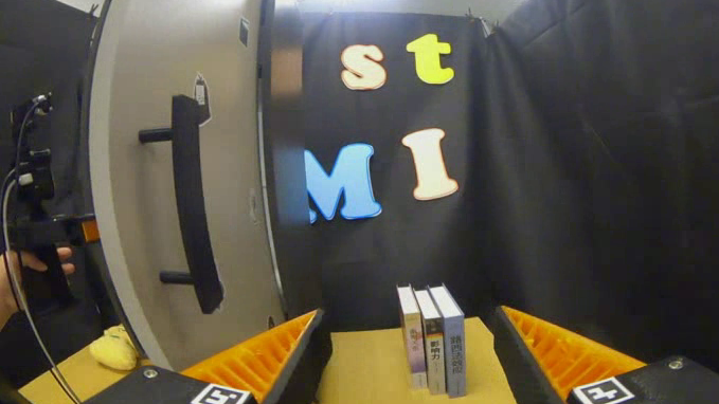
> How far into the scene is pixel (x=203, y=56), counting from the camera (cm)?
about 26.1 cm
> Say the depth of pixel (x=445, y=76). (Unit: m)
about 1.221 m
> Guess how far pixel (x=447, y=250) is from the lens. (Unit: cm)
about 111.4 cm
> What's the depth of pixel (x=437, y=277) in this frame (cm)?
about 110.5 cm
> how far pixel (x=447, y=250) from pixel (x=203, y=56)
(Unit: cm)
about 101.6 cm
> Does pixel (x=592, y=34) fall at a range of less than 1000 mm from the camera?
yes
